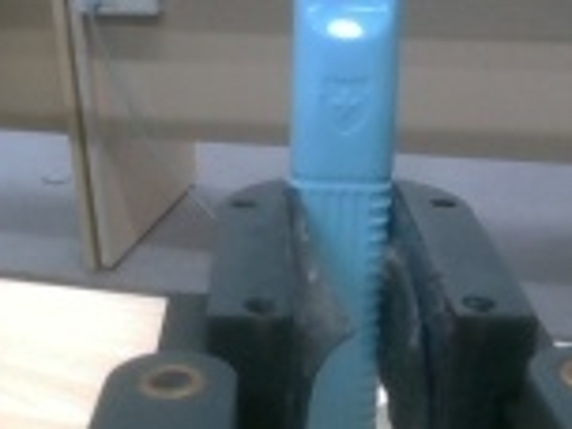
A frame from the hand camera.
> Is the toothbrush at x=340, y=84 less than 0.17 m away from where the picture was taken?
yes
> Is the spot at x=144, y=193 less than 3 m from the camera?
yes
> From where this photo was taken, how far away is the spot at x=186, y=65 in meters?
1.64
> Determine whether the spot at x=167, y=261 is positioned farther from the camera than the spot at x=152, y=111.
yes
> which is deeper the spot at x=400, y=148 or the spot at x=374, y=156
spot at x=400, y=148
